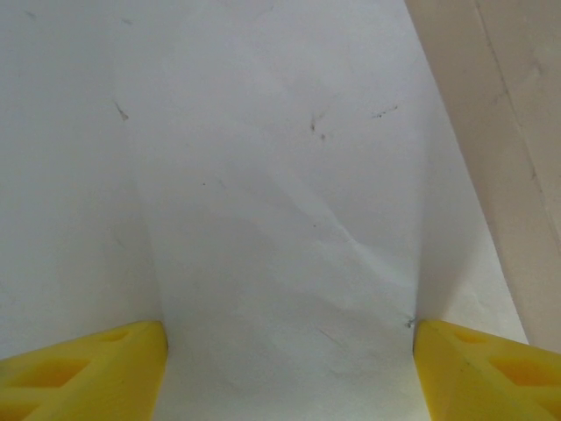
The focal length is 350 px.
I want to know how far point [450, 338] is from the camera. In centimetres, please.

About 7.7 centimetres from the camera.

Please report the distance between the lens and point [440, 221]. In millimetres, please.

Close to 86 millimetres.

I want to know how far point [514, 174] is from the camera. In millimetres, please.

Around 84 millimetres.

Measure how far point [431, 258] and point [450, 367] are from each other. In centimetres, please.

I'd say 2.6 centimetres.

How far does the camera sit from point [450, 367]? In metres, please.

0.074 metres from the camera.

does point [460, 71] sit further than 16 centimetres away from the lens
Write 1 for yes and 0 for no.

0

